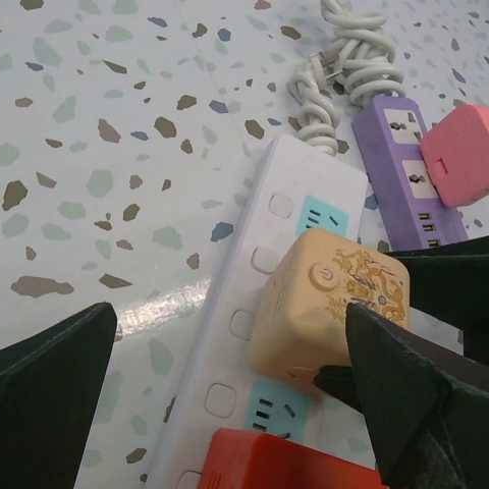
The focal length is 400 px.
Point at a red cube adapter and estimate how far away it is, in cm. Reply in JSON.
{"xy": [470, 158], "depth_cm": 27.9}
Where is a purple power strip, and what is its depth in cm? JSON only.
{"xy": [388, 127], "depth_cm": 32.1}
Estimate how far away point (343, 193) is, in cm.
28.1
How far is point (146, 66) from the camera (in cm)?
30.3
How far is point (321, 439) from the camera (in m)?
0.241
